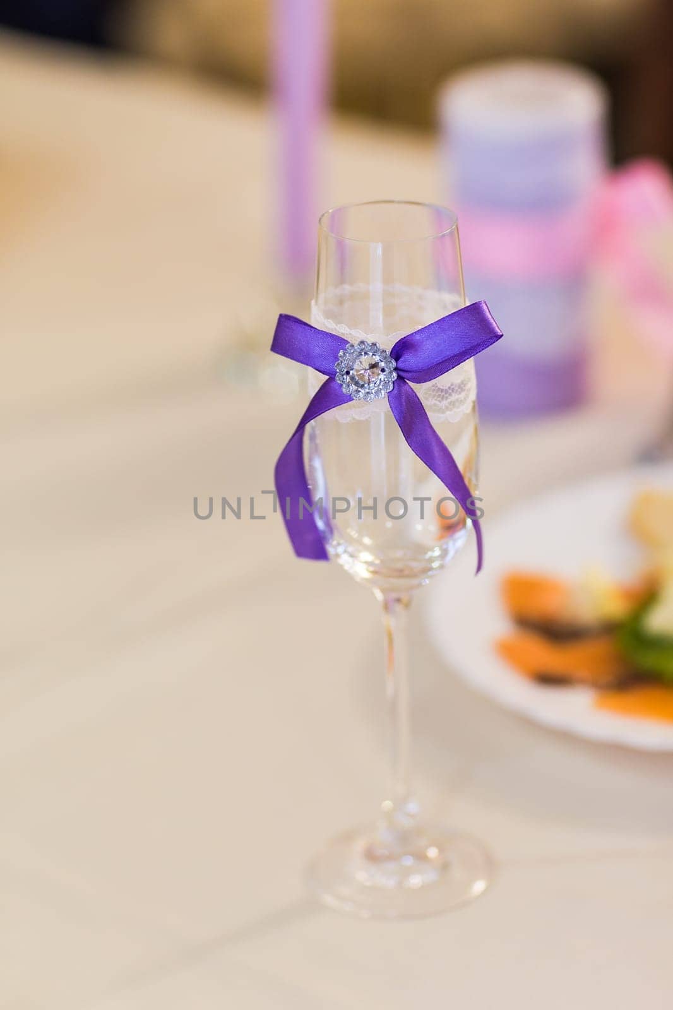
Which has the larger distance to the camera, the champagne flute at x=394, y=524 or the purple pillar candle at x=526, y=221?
The more distant is the purple pillar candle.
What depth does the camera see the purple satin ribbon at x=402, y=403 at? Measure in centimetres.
It's roughly 57.2 cm from the lens.
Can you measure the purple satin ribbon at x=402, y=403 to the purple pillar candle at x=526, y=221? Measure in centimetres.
About 32.3 cm, straight-line.
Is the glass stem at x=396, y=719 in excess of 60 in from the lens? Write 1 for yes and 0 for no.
0
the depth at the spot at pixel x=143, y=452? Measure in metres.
Somewhere near 0.910 m.
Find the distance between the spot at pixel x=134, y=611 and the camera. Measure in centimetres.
It's roughly 78.6 cm from the lens.
